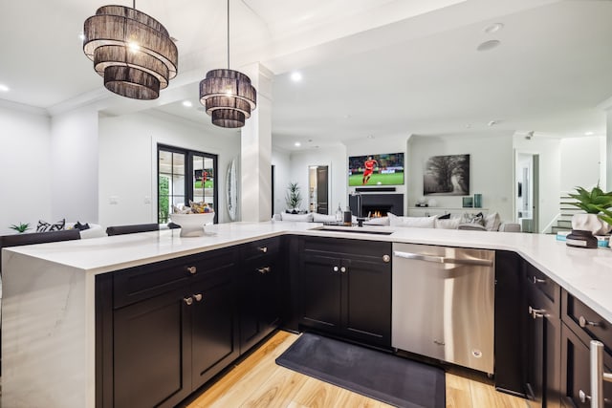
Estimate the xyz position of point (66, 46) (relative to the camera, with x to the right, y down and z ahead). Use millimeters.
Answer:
(-2509, -1652, 2822)

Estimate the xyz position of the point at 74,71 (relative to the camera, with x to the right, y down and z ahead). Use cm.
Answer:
(-289, -165, 335)

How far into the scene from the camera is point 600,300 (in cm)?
77

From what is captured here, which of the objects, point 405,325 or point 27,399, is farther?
point 405,325

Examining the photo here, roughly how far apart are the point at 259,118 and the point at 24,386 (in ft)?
8.29

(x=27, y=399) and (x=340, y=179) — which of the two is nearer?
(x=27, y=399)

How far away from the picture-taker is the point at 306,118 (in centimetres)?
547

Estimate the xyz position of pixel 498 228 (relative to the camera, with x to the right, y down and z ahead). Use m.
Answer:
(2.87, 0.37, 4.01)

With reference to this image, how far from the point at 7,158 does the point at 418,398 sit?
19.9ft

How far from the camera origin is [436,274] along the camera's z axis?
5.89ft

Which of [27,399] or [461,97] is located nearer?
[27,399]

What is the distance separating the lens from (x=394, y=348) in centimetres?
199

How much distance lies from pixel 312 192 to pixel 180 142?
4.46 m

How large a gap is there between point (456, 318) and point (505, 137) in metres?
6.58

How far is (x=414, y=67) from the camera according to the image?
10.7 ft

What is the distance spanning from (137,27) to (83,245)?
47.7 inches

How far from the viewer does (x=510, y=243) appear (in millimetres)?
1677

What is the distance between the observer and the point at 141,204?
4.69 m

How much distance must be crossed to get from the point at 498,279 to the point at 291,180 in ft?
25.4

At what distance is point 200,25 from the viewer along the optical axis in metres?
2.48

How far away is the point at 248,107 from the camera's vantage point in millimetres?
2219

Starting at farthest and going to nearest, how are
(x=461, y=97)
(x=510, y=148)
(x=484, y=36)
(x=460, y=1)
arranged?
(x=510, y=148), (x=461, y=97), (x=484, y=36), (x=460, y=1)

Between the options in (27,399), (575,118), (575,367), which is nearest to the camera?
(575,367)
